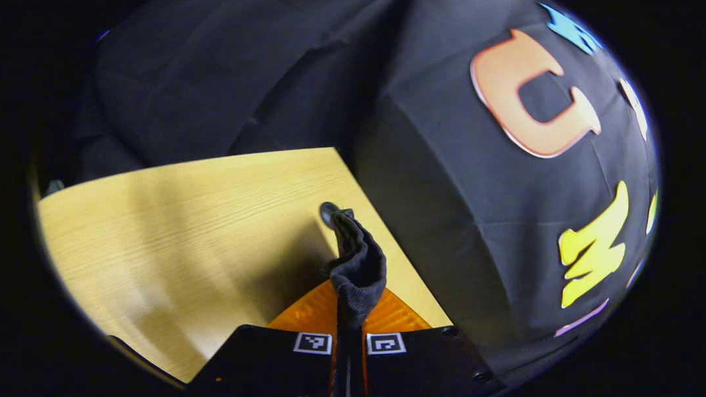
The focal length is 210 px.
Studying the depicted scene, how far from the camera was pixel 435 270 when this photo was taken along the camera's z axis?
0.40 meters

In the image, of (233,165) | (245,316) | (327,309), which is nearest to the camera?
(327,309)

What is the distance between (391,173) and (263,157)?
231mm

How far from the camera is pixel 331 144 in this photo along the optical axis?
1.441 feet

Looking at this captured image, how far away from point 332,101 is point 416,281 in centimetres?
46.9

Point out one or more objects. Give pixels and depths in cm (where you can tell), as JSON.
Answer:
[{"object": "wooden table", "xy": [187, 229], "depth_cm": 14.4}, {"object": "dark blue jeans", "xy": [358, 265]}]

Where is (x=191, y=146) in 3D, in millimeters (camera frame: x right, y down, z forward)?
(-417, -149, 404)

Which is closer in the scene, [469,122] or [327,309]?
[327,309]

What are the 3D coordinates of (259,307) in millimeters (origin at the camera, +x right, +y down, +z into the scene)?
(-88, 117, 159)

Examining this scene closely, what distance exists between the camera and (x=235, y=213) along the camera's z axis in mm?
192

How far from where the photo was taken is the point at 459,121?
0.30 meters

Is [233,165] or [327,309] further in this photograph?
[233,165]

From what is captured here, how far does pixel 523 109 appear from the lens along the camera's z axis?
24.4cm

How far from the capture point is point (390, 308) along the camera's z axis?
3.69 inches

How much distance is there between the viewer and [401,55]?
0.976ft

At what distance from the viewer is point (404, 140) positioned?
13.80 inches

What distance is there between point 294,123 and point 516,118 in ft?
1.55

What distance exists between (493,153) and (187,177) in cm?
43.3
